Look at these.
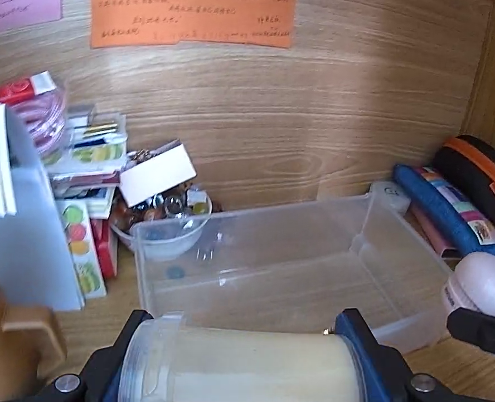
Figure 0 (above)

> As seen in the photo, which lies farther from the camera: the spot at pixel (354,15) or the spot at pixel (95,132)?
The spot at pixel (354,15).
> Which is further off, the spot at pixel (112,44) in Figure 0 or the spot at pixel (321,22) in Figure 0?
The spot at pixel (321,22) in Figure 0.
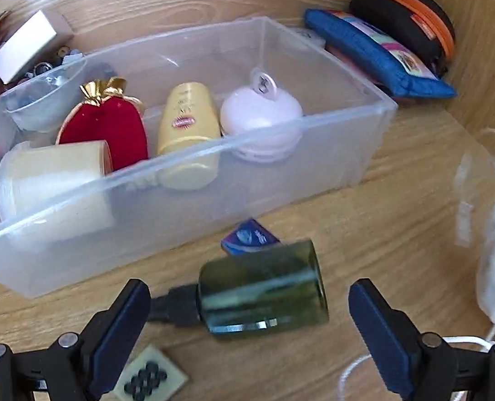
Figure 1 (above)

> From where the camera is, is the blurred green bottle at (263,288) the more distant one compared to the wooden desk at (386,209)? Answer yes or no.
No.
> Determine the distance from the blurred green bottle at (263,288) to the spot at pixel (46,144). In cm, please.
24.4 cm.
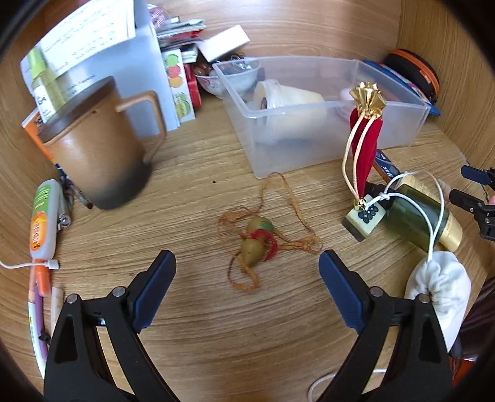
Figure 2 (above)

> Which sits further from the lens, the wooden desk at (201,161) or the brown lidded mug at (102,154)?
The wooden desk.
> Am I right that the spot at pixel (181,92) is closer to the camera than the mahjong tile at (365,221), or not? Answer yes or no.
No.
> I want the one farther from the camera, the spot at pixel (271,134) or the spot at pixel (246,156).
The spot at pixel (246,156).
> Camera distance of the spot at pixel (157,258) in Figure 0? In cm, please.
32.2 cm.
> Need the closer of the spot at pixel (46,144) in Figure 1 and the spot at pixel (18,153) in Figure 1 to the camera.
The spot at pixel (18,153) in Figure 1.
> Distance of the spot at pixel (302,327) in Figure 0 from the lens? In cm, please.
30.1 cm.
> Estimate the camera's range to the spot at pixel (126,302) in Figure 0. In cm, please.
30.7 cm.
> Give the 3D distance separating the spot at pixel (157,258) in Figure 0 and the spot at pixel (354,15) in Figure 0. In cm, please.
34.7 cm.
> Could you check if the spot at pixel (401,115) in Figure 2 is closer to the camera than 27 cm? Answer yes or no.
Yes.
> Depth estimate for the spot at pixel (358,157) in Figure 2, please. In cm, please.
11.9 cm.
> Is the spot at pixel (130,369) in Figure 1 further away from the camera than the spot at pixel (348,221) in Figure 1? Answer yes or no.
No.
